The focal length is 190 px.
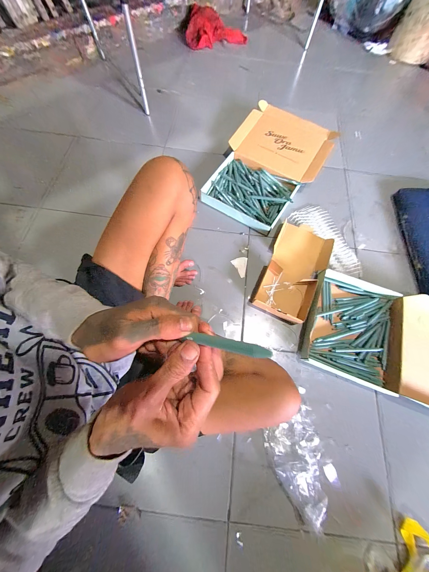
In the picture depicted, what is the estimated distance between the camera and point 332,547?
1.431 feet

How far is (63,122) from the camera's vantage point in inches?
37.02

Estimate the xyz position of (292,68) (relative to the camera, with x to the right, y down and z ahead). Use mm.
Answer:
(432, -1208, 1049)

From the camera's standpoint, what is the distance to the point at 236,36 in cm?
104.0

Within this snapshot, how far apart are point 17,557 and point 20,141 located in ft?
4.529

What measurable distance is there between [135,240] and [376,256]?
0.813m

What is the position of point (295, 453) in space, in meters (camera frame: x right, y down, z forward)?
(0.201, 0.416, 0.468)

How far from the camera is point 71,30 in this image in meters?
0.865

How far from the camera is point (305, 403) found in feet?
1.721

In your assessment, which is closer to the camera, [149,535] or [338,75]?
[149,535]

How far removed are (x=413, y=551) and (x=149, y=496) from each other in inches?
23.66

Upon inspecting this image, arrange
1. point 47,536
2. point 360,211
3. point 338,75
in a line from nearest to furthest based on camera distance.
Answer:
point 47,536 → point 360,211 → point 338,75

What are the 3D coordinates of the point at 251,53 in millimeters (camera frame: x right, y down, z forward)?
(207, -1293, 1051)

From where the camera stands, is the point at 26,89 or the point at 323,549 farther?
the point at 26,89

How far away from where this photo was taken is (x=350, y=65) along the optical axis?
1.156 metres

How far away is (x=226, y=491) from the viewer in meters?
0.471

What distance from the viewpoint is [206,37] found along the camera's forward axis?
1.046m

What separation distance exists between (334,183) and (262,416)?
915 mm

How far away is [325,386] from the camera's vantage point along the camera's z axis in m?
0.549

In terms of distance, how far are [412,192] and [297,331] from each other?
2.381 ft

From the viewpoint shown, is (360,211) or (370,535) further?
(360,211)

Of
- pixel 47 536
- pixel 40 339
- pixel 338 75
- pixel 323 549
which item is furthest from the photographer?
pixel 338 75

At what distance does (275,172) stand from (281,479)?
962 millimetres
